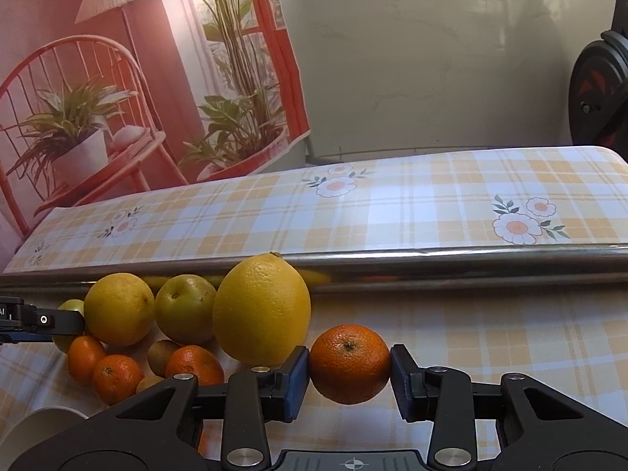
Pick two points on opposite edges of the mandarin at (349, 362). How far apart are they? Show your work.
Physical span ≈ 3.2 cm
Endpoints: (349, 324), (349, 405)
Span in pixels = 405 − 324 = 81 px
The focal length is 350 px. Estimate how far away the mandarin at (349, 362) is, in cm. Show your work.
Distance = focal length × physical span / span in pixels = 350 × 3.2 / 81 = 13.8 cm
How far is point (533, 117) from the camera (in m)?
1.140
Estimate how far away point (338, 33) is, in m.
1.008
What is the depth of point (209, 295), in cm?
21.1
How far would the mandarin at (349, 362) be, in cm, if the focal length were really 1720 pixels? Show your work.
Distance = focal length × physical span / span in pixels = 1720 × 3.2 / 81 = 68.0 cm
